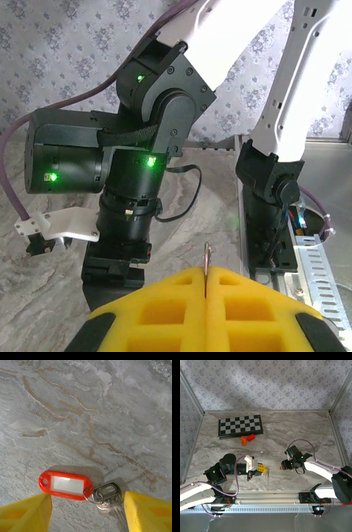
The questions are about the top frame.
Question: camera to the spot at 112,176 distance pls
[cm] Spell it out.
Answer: Twenty-seven centimetres

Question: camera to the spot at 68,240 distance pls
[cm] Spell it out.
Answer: Thirty-one centimetres

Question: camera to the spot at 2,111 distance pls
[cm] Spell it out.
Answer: Eighty centimetres

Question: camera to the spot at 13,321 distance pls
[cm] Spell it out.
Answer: Thirty-seven centimetres

